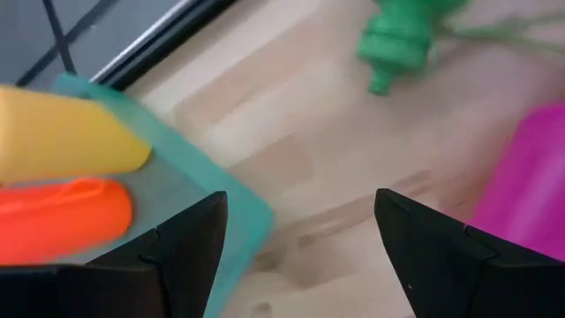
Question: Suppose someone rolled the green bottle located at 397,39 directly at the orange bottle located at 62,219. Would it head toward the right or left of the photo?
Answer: left

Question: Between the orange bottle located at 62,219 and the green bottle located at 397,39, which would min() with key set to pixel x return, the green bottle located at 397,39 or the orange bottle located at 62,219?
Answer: the orange bottle

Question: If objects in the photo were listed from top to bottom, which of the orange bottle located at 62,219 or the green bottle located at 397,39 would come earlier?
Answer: the green bottle

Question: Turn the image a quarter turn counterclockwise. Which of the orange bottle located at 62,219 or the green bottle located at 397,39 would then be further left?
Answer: the green bottle

